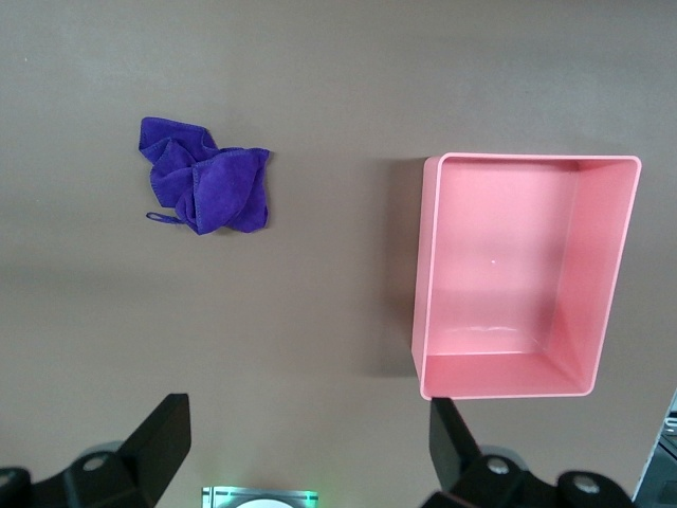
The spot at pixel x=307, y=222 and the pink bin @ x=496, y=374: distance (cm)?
35.3 cm.
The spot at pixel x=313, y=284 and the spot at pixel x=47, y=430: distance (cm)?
48.9 cm.
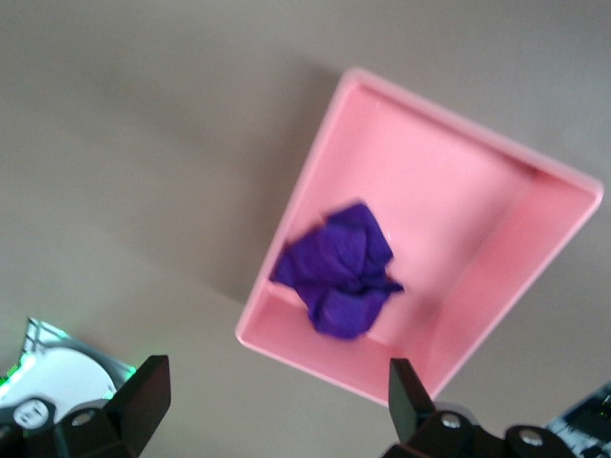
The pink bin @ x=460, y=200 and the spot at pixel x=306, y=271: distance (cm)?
21.1 cm.
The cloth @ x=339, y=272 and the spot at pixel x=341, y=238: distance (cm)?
4.5 cm.
